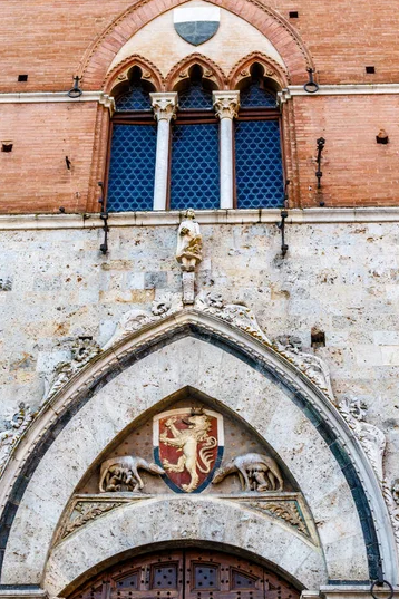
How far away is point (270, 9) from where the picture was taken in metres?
13.1

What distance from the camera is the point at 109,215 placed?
423 inches

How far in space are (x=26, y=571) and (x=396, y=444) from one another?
343 centimetres

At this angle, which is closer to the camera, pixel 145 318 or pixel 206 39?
pixel 145 318

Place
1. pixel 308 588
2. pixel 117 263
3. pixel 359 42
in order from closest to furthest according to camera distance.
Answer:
pixel 308 588
pixel 117 263
pixel 359 42

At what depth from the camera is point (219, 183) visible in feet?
38.9

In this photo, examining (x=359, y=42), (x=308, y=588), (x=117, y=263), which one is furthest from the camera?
(x=359, y=42)

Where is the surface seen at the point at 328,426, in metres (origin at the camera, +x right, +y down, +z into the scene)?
(1.15, 1.14, 9.34)

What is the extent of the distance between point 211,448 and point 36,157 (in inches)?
163

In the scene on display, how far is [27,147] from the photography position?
39.0 ft

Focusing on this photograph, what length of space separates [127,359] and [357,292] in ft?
7.77

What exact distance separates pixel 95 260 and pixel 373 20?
503 cm

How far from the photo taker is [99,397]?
31.7 feet

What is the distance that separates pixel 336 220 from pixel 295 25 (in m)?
3.37

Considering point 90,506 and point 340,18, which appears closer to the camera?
point 90,506

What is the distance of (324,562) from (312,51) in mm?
6518

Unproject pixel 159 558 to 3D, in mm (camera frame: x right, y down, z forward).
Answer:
(-350, 2290, 9206)

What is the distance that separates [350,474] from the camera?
9.09 meters

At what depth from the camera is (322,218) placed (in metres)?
10.8

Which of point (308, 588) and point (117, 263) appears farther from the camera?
point (117, 263)

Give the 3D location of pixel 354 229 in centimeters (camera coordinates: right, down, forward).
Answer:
(160, -72, 1071)

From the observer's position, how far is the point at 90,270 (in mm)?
10552

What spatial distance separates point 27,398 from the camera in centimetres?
976
